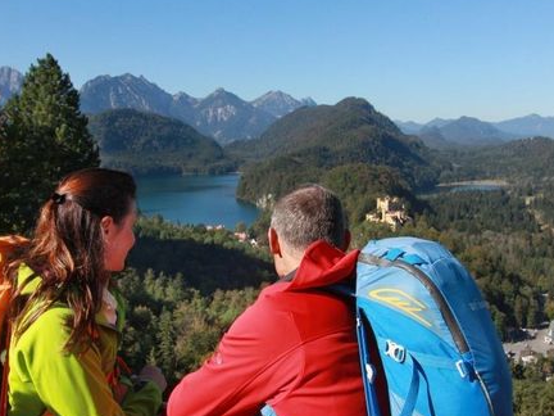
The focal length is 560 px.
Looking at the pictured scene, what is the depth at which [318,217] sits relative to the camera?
5.24 feet

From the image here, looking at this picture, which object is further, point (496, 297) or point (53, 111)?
point (496, 297)

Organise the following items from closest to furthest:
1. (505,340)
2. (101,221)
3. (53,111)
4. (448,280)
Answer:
(448,280)
(101,221)
(53,111)
(505,340)

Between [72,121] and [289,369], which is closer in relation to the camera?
[289,369]

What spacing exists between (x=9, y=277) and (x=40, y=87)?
21656 mm

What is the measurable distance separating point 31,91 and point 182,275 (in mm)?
20597

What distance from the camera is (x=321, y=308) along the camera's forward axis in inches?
53.1

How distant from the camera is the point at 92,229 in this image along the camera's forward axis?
1514 mm

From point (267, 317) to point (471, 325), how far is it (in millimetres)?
462

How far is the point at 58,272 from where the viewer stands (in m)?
1.45

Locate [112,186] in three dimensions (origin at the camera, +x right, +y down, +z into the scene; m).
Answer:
(-0.45, -0.06, 1.55)

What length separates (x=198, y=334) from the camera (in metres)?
20.1

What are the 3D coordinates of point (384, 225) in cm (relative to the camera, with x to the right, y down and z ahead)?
(1409, 231, 7387)

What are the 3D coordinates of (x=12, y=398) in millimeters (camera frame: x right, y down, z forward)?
(-675, 486, 1418)

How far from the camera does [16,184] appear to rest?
14.6 m

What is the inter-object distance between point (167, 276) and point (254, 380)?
36.9 meters

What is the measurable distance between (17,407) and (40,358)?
0.18 m

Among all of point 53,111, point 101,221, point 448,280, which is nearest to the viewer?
point 448,280

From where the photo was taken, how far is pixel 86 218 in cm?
151

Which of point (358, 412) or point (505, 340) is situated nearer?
point (358, 412)

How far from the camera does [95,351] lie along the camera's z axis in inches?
55.7

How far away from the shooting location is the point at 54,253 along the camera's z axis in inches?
58.6

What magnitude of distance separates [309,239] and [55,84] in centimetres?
2182
